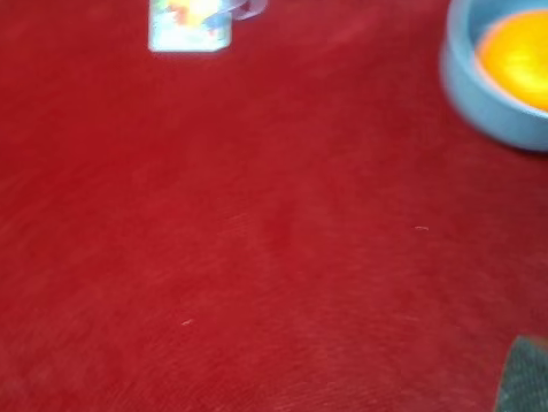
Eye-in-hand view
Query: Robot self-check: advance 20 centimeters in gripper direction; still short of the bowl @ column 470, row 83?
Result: Yes
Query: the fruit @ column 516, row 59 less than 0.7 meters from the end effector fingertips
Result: Yes
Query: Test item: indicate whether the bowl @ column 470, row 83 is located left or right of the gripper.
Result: Right
